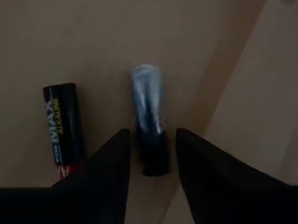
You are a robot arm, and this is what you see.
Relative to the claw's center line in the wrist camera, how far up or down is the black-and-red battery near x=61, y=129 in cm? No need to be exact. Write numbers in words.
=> up: one centimetre
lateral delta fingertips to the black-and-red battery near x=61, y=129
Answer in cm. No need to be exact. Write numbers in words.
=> left: four centimetres
